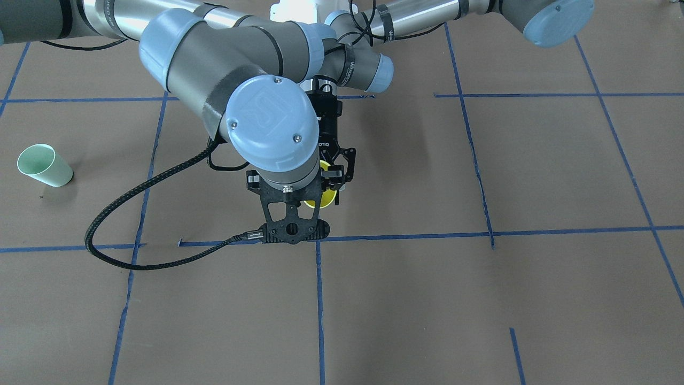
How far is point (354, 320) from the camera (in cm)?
76.7
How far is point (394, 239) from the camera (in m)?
0.842
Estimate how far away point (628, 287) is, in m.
0.816
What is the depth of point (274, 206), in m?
0.863
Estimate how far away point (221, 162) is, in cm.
90.8
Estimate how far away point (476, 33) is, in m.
1.121
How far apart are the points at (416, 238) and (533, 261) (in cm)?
26.8
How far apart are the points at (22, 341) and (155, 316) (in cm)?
25.0
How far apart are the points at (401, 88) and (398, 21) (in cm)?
24.8
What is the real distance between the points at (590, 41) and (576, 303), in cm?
81.6
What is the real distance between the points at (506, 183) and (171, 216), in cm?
80.4
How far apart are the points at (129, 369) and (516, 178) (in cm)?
94.8
